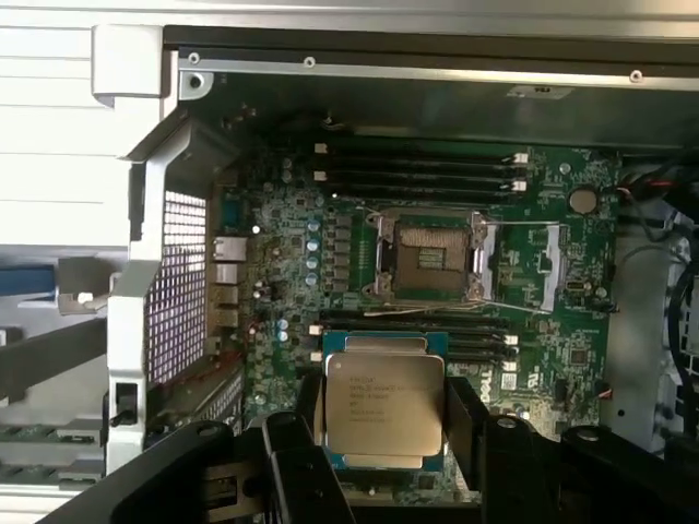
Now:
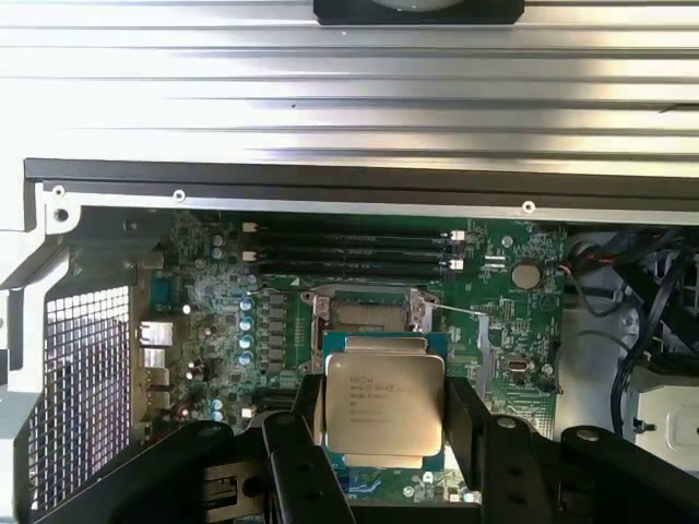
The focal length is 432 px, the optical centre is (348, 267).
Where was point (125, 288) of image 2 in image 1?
[203, 201]
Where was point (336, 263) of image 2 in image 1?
[401, 187]
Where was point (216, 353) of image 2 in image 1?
[281, 275]
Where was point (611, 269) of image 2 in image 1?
[661, 199]
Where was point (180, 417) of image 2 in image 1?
[248, 337]
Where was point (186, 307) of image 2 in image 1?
[255, 228]
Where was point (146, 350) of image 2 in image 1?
[219, 266]
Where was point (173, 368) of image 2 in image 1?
[239, 288]
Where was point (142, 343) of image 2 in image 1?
[215, 258]
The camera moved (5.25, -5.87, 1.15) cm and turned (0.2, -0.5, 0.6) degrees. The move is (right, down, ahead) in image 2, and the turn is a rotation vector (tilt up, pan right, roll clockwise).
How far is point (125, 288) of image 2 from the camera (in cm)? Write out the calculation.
Match in image 1: (203, 201)
Lens distortion: small
Corrected for the turn = (203, 201) rotated by (-0.2, 0.5, -0.6) degrees = (207, 204)
Shift in y = 204 - 288 = -84 px
Pixels from centre = 204 - 267 = -63 px
Depth = (focal length × move down - pixels from centre × move ahead) / shift = (432 × (-5.87) - (-63) × 1.15) / (-84) = (-2535.84 - (-72.45)) / (-84) = -2463.39 / (-84) = 29.3 cm
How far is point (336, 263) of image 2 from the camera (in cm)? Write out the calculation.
Match in image 1: (401, 187)
Lens distortion: small
Corrected for the turn = (401, 187) rotated by (-0.2, 0.5, -0.6) degrees = (404, 188)
Shift in y = 188 - 263 = -75 px
Pixels from centre = 188 - 267 = -79 px
Depth = (focal length × move down - pixels from centre × move ahead) / shift = (432 × (-5.87) - (-79) × 1.15) / (-75) = (-2535.84 - (-90.85)) / (-75) = -2444.99 / (-75) = 32.6 cm
